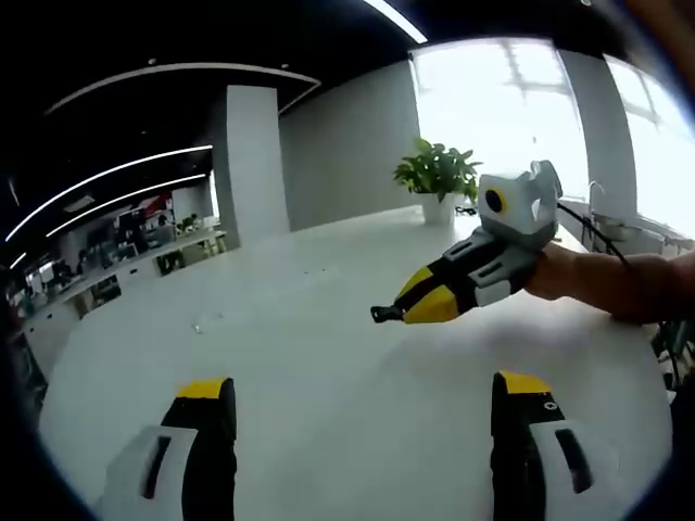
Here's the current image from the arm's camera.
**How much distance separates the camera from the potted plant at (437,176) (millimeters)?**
786 millimeters

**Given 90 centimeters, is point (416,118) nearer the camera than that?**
nope

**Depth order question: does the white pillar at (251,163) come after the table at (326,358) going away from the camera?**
yep

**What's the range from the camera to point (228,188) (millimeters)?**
2125 millimeters

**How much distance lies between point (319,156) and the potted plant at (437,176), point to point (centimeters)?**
253.0 centimeters

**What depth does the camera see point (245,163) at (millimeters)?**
2118 millimeters

